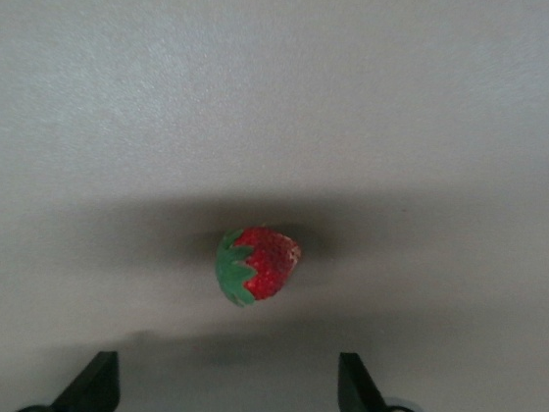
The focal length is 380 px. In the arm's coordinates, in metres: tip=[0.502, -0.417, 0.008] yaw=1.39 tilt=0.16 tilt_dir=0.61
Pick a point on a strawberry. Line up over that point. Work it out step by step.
Strawberry: pixel (257, 258)
Going straight down, the gripper lands at: (227, 347)
Error right in the picture ≈ 0.012 m
Error up in the picture ≈ 0.051 m
Picture right, in the arm's axes = (cos(yaw), sin(yaw)) = (cos(1.39), sin(1.39)) = (0.180, 0.984)
Picture up, in the arm's axes = (-sin(yaw), cos(yaw)) = (-0.984, 0.180)
Move = error right × picture right + error up × picture up = 0.012 × (0.180, 0.984) + 0.051 × (-0.984, 0.180) = (-0.048, 0.021) m
New position = tip + move = (0.502, -0.417) + (-0.048, 0.021) = (0.454, -0.396) m
Distance to move = √((-0.048)² + 0.021²) = 0.052 m
Lined up before moving (within 0.02 m)? 0.052 ≥ 0.02, so no
